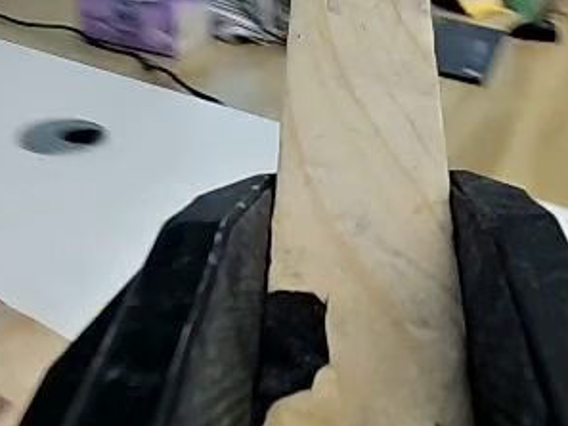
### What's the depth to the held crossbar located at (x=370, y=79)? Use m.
0.102 m

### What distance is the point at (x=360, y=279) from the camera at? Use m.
0.082 m

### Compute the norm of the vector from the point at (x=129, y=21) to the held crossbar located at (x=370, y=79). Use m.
0.681 m

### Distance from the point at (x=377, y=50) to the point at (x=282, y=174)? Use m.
0.032 m

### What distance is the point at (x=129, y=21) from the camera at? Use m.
0.718 m

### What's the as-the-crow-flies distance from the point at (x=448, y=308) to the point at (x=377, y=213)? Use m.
0.018 m

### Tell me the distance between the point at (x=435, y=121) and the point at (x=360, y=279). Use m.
0.032 m

